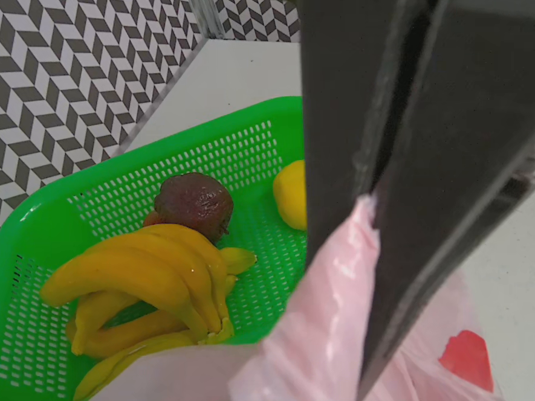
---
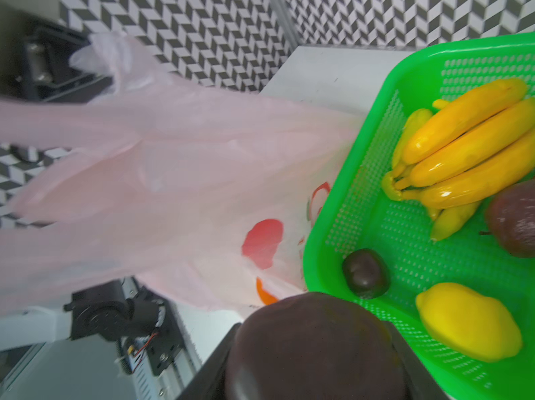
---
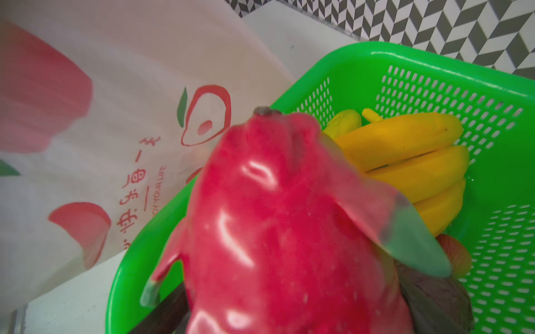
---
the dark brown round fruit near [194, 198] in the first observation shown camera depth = 44.5 centimeters
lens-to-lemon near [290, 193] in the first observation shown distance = 43.9 centimeters
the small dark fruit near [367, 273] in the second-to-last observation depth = 25.3 centimeters
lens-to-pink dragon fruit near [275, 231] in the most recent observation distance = 5.7 centimeters
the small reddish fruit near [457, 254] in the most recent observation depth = 16.6 centimeters
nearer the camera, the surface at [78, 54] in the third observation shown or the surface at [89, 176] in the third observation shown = the surface at [78, 54] in the third observation shown
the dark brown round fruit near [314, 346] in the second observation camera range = 6.3 centimeters
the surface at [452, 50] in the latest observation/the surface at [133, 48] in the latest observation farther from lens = the surface at [452, 50] in the latest observation
